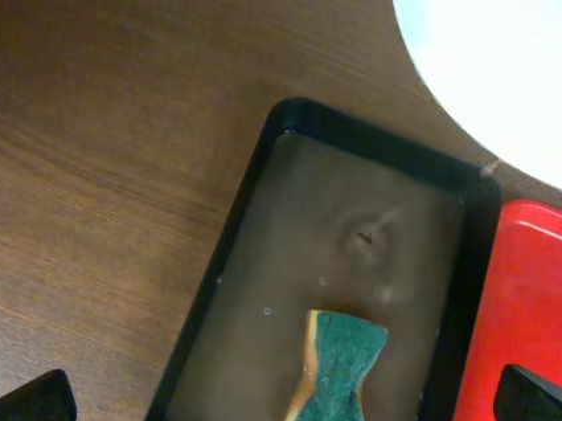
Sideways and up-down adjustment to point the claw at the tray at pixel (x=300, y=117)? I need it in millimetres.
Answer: 8mm to the right, then 9mm up
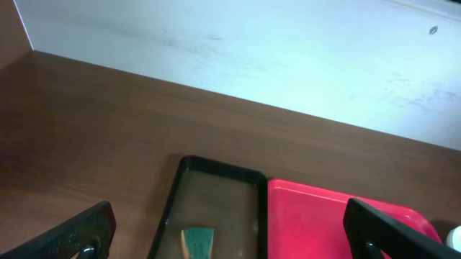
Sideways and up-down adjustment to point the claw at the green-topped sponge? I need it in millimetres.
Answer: 60mm to the left, then 256mm down
